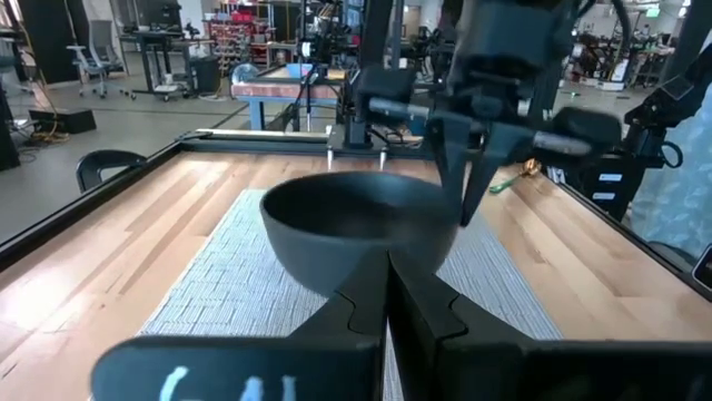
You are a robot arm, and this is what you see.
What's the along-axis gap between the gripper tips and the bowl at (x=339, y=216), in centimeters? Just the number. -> 19.5
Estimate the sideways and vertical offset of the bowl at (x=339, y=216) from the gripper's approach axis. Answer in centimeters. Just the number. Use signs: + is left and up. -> +2.7, -6.2
